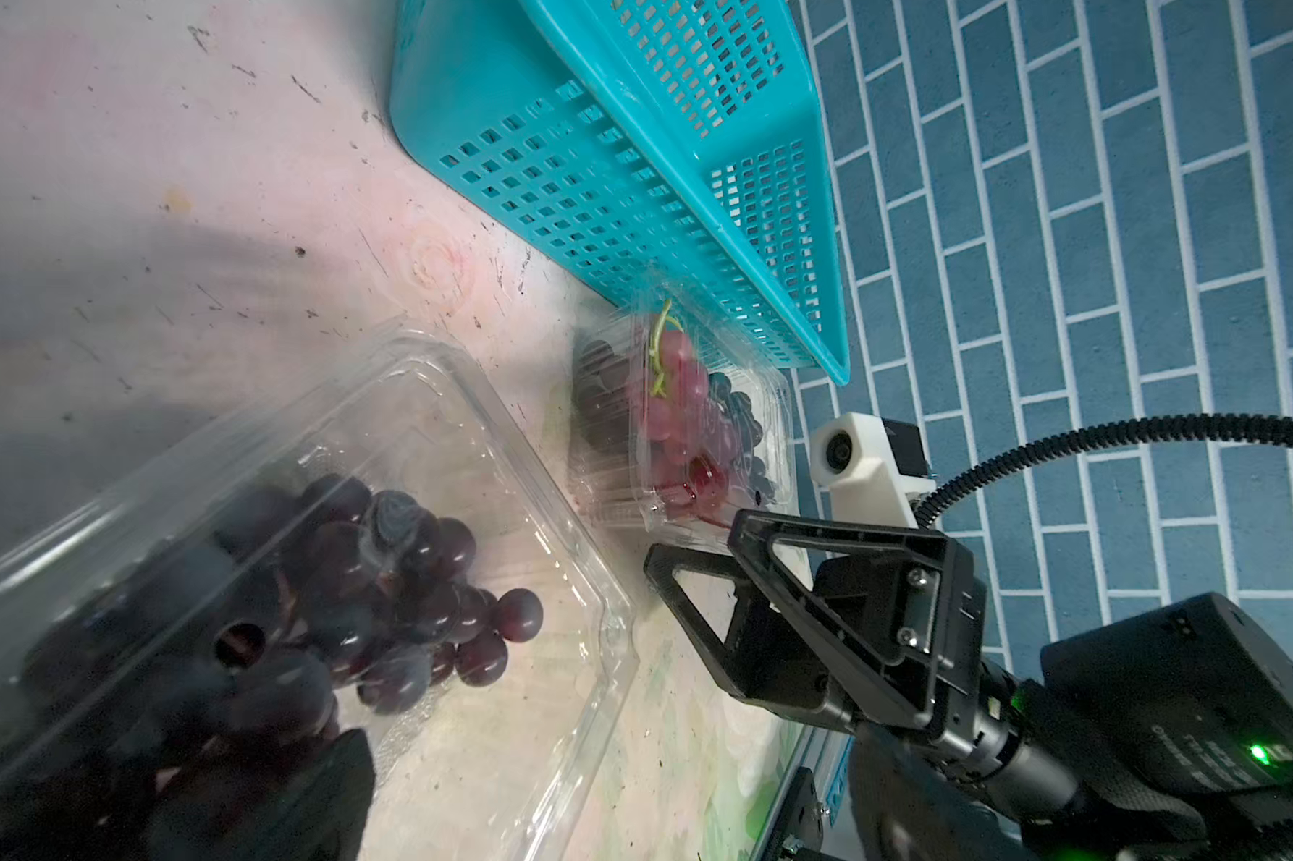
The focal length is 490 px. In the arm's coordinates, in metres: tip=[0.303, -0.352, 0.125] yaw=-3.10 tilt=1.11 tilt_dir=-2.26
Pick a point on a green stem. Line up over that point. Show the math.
Green stem: at (656, 354)
Going straight down, the gripper lands at: (431, 694)
Offset right in the image: about 0.101 m
Offset up in the image: about 0.128 m
Image right, in the arm's axes = (cos(yaw), sin(yaw)) = (cos(-3.10), sin(-3.10)) = (-0.999, -0.042)
Image up, in the arm's axes = (-sin(yaw), cos(yaw)) = (0.042, -0.999)
Move = offset right * image right + offset up * image up = 0.101 * (-0.999, -0.042) + 0.128 * (0.042, -0.999) = (-0.096, -0.132) m
Goal = tip + move = (0.303, -0.352) + (-0.096, -0.132) = (0.207, -0.484) m
Length of the move = sqrt((-0.096)^2 + (-0.132)^2) = 0.163 m
Already lined up (within 0.02 m)? 0.163 >= 0.02, so no
